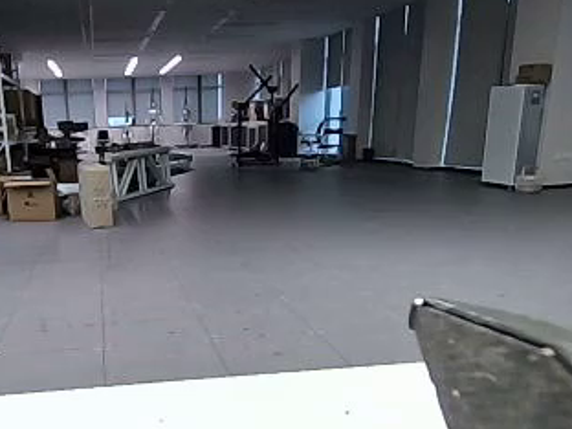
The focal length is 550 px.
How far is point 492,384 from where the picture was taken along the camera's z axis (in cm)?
8.0

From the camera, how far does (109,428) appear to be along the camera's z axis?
0.39m

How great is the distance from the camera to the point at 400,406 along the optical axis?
1.481ft

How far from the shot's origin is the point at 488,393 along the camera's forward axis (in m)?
0.08

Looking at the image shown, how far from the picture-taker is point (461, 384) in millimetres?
87

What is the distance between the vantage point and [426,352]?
0.322 feet

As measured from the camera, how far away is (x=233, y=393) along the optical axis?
45.5cm

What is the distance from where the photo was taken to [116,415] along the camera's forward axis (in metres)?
0.41
